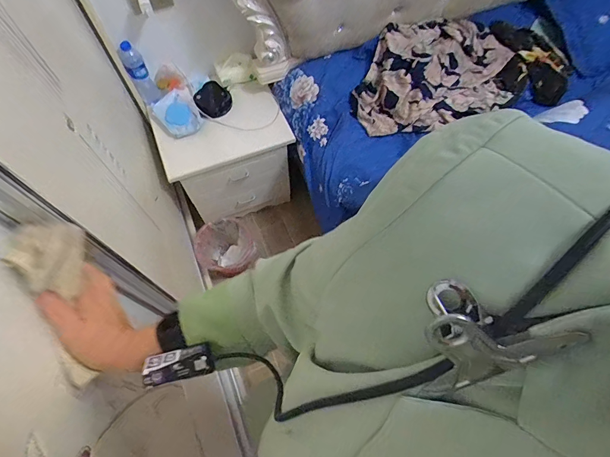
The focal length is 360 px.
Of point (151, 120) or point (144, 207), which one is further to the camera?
point (151, 120)

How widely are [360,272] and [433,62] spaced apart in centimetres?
128.1

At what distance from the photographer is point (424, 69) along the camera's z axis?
1233 mm

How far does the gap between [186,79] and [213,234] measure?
60.6 cm

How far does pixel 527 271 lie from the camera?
0.487 feet

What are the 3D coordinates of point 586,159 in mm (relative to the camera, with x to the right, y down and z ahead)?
(130, -32, 167)

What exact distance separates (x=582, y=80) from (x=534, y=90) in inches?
8.46

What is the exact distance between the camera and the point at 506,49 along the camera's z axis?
4.244ft

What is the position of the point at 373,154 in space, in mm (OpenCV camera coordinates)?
(232, -250, 1220)

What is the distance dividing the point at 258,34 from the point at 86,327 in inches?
42.29

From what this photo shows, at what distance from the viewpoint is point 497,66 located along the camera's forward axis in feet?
4.14

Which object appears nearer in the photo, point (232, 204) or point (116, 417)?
point (116, 417)

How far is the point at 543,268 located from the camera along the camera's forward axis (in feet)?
0.48

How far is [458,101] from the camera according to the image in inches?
48.05

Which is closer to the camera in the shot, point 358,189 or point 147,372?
point 147,372

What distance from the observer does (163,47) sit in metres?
1.26

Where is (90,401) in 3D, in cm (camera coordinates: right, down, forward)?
(-27.7, 22.4, 46.8)

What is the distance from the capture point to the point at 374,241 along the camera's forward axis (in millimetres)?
195

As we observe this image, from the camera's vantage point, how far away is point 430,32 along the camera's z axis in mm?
1298

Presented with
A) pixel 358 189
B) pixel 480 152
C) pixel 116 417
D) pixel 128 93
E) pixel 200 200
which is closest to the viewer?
pixel 480 152

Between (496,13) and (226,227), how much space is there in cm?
131.8

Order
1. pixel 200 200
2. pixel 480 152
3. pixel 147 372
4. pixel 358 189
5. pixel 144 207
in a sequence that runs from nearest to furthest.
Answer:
pixel 480 152 → pixel 147 372 → pixel 144 207 → pixel 358 189 → pixel 200 200

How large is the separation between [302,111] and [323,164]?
0.21 meters
